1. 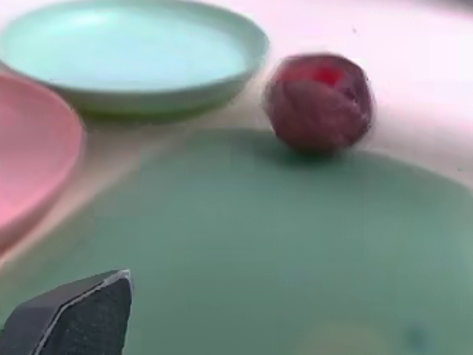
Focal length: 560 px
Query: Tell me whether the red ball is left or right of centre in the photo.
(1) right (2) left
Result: (1)
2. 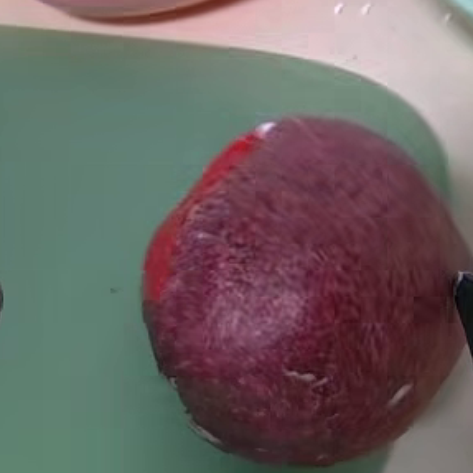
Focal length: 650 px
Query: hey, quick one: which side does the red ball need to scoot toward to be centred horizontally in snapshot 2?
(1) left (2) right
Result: (1)
